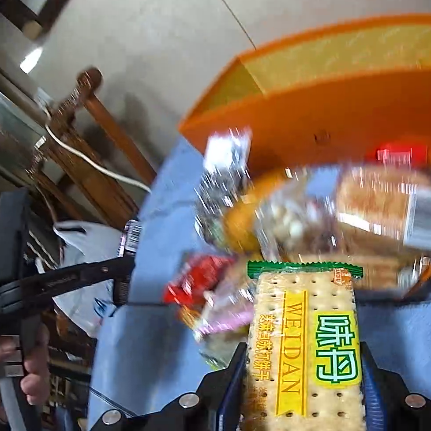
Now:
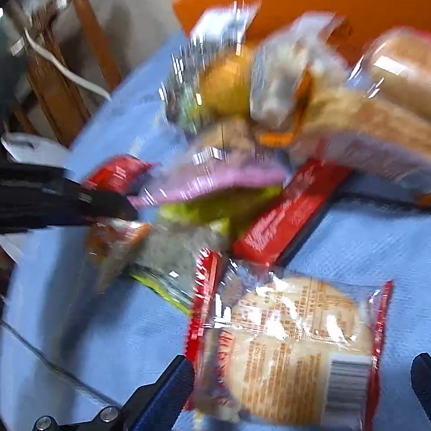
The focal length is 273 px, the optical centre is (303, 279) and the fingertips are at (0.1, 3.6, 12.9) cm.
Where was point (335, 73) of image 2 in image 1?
[311, 228]
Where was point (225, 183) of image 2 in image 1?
[253, 318]
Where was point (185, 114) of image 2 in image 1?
[219, 241]
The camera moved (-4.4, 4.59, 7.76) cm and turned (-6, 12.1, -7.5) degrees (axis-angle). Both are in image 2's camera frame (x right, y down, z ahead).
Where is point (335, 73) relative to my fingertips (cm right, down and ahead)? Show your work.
In image 1: (311, 228)
Lens distortion: too large to triangulate
Depth by eye ≈ 10.9 cm
Right of the camera ≈ 1.6 cm
Down from the camera ≈ -10.5 cm
Offset = (right, down, depth) - fingertips = (1.6, -10.5, 10.9) - (0.1, 3.6, 12.9) = (1.5, -14.1, -2.0) cm
Between the fingers? no
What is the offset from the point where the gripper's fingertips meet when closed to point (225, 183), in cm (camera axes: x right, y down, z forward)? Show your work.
In image 1: (253, 318)
Lens distortion: too large to triangulate
Depth by eye ≈ 12.5 cm
Right of the camera ≈ -3.9 cm
Down from the camera ≈ -4.7 cm
Offset = (right, down, depth) - fingertips = (-3.9, -4.7, 12.5) - (0.1, 3.6, 12.9) = (-4.0, -8.3, -0.4) cm
Between the fingers? no
